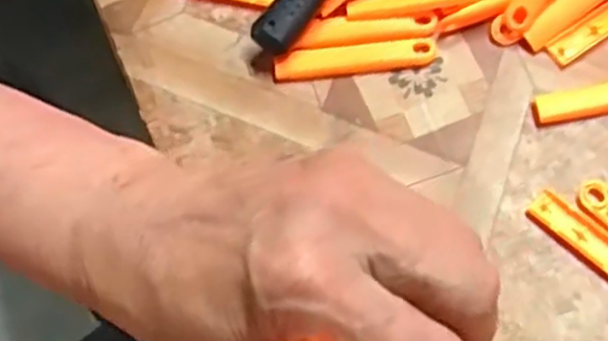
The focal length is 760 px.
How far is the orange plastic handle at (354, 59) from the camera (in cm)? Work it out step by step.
Edges: (273, 68), (437, 51)
True span ~ 7.8 cm
Span in pixels = sqrt((437 - 273)**2 + (68 - 51)**2) = 165 px
Depth = focal length * true span / span in pixels = 760 * 7.8 / 165 = 35.9 cm
